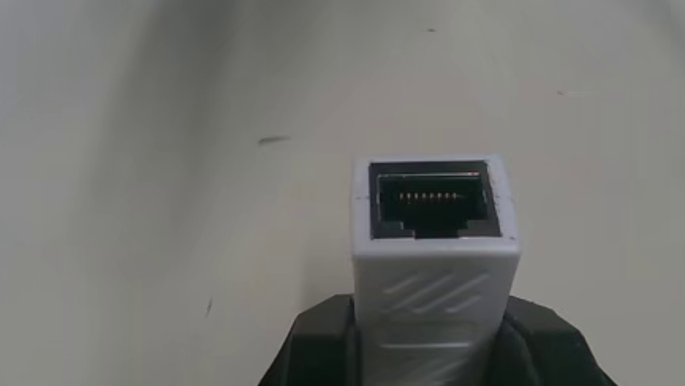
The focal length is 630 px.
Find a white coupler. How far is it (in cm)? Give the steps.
Position in the image: (434, 291)
Edges: (355, 277), (515, 273)
Apparent size = sqrt((515 - 355)**2 + (277 - 273)**2) = 160 px
True size ~ 2.0 cm
Distance = focal length * true size / apparent size = 630 * 2.0 / 160 = 7.9 cm
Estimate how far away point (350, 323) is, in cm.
8.5
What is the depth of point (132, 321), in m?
0.118
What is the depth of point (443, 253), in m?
0.076
